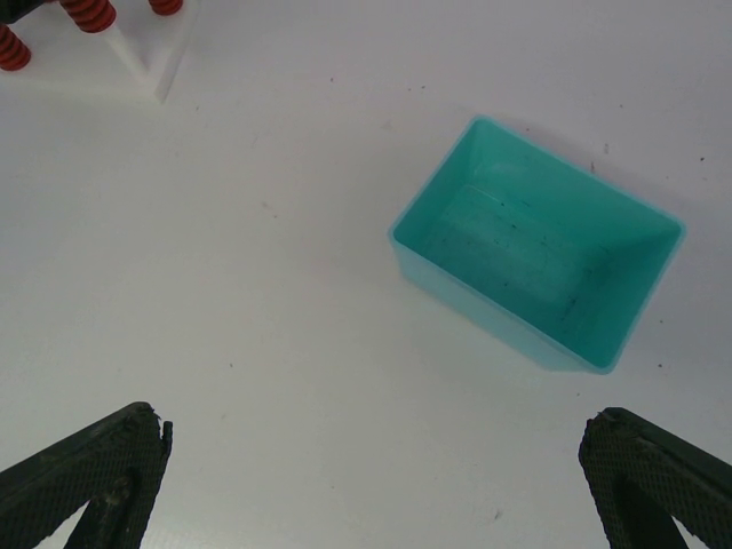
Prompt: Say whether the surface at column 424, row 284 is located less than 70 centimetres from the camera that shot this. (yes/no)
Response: Yes.

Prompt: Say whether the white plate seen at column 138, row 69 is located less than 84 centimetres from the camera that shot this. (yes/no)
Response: Yes.

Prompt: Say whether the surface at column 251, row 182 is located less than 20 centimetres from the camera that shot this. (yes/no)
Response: No.

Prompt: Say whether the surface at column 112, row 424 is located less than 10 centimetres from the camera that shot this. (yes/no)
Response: Yes.

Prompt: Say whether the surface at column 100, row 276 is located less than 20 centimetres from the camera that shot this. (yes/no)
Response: No.

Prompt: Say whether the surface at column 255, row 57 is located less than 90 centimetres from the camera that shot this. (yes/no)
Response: Yes.

